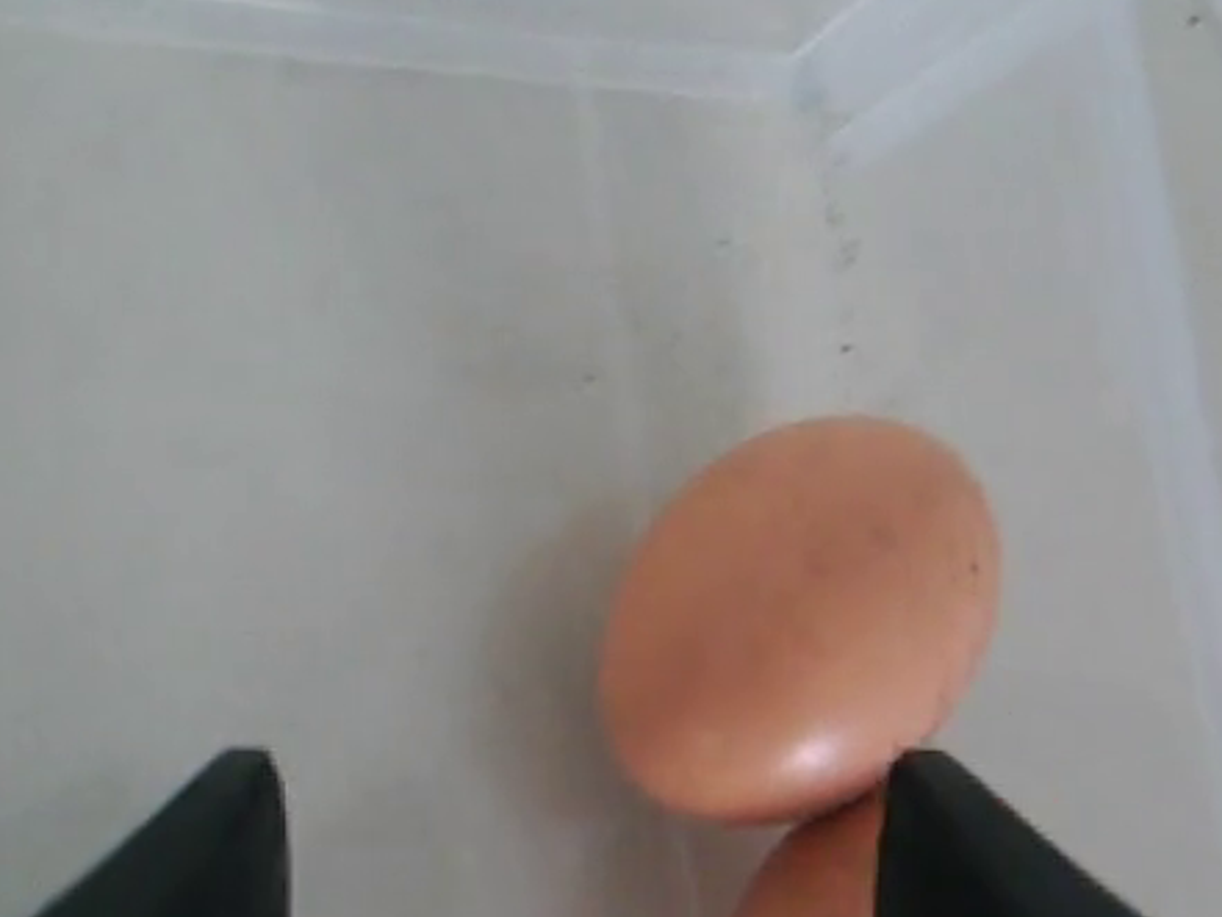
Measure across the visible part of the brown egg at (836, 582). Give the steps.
True size ≈ 5.2 cm
Edge pixels: (638, 781), (959, 460)
Size in the image = sqrt((959 - 638)^2 + (781 - 460)^2) = 454 px
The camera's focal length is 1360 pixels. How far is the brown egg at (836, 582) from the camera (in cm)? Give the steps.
Distance from the camera = focal length * true size / size in the image = 1360 * 5.2 / 454 = 15.6 cm
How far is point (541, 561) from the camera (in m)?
0.182
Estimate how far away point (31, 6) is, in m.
0.167
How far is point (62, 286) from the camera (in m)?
0.161
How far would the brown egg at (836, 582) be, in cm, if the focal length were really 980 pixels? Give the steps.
Distance from the camera = focal length * true size / size in the image = 980 * 5.2 / 454 = 11.2 cm
